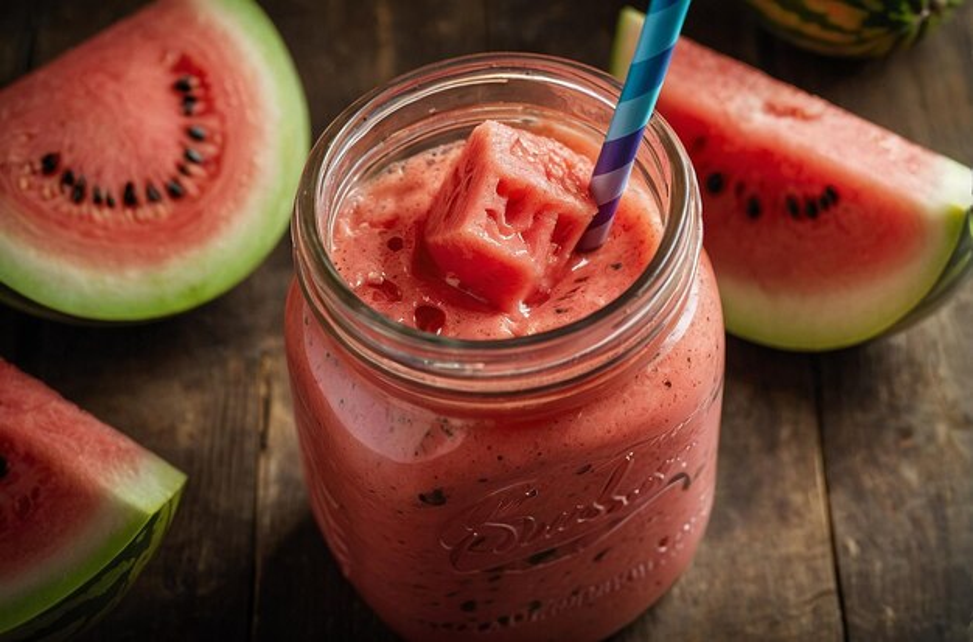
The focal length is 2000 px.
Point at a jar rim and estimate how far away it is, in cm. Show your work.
Position in the image: (426, 84)
Endpoints: (292, 221), (697, 190)
Span in pixels = √((697 − 292)² + (221 − 190)²) = 406 px
Actual span ≈ 7.9 cm
Distance = focal length × actual span ÷ span in pixels = 2000 × 7.9 ÷ 406 = 38.9 cm
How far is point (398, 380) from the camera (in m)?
0.387
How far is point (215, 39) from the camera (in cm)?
53.5
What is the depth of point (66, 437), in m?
0.478
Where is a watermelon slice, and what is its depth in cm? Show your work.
Position in the image: (809, 205)
Endpoints: (619, 31), (927, 308)
Span in pixels = √((927 − 619)² + (308 − 31)²) = 414 px
Actual span ≈ 10.7 cm
Distance = focal length × actual span ÷ span in pixels = 2000 × 10.7 ÷ 414 = 51.7 cm
